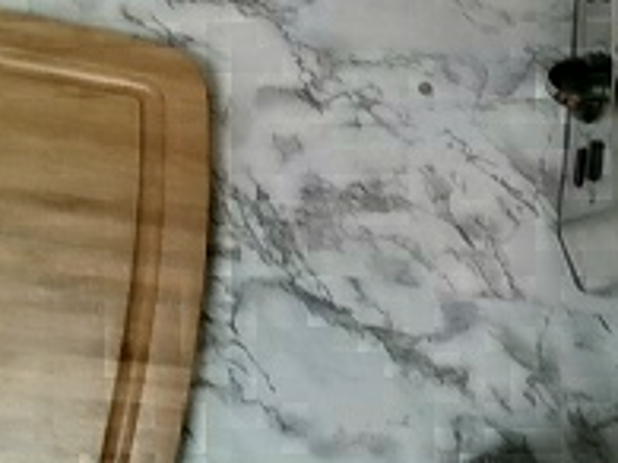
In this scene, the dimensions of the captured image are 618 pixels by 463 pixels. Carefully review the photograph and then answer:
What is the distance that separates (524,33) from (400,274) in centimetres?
12.1

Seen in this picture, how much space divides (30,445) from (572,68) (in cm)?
24.3

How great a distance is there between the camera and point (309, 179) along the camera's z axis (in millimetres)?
411

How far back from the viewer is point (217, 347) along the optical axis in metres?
0.401

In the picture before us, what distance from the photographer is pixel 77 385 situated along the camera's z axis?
38.0cm

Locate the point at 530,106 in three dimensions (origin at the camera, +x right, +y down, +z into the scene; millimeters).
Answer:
(97, -55, 421)

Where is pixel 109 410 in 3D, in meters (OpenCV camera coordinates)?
(-0.071, 0.065, 0.380)

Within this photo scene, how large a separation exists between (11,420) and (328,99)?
170mm

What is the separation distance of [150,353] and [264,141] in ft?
0.314

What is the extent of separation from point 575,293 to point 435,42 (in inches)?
4.92

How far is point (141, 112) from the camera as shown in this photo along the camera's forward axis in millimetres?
390

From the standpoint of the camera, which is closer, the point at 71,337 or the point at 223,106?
the point at 71,337

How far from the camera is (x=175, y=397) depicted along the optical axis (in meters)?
0.381

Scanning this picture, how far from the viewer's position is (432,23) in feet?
1.380

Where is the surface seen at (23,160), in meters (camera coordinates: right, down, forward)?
(-0.105, -0.027, 0.385)

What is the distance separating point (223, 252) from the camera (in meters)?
0.405

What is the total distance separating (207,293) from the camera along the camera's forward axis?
40.3 cm

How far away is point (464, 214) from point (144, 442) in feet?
0.506

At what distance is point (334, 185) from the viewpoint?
411 millimetres

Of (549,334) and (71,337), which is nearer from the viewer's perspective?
(71,337)
